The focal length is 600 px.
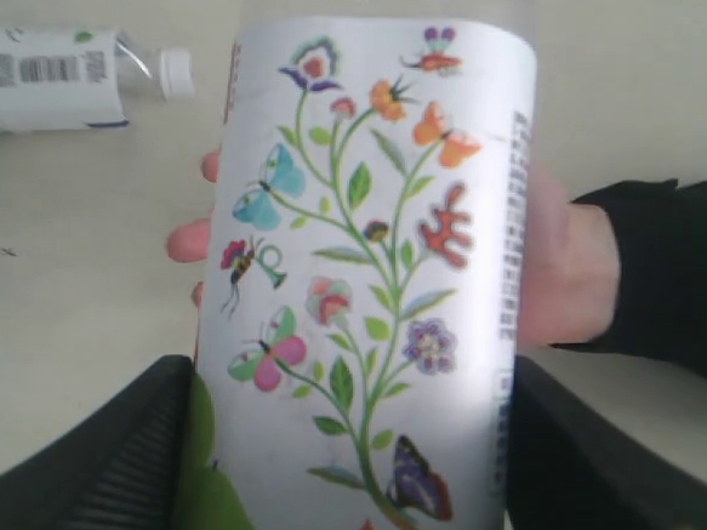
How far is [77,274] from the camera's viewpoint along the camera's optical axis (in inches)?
14.10

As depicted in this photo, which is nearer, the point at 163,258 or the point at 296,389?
the point at 296,389

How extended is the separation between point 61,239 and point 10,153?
0.068 meters

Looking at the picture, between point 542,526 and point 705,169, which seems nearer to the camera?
point 542,526

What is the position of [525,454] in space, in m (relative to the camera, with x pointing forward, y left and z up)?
(0.099, -0.028, -0.030)

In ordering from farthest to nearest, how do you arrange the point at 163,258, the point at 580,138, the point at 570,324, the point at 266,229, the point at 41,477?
the point at 580,138 > the point at 163,258 > the point at 570,324 > the point at 266,229 > the point at 41,477

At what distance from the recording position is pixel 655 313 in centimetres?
27.6

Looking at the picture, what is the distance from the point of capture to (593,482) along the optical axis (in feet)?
0.256

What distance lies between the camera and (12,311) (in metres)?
0.349

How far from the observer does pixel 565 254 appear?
264 millimetres

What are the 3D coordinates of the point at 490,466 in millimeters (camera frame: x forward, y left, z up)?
(94, -21, -31)

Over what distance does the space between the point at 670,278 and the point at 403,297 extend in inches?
8.87

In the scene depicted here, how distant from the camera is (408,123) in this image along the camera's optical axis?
0.302 ft

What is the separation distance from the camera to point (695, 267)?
27.0cm

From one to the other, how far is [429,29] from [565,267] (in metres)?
0.193

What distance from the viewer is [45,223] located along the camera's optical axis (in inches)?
14.34

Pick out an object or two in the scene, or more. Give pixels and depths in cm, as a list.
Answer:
- flower-and-butterfly label [368, 271]: 9.0 cm

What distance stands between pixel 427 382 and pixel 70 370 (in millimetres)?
310
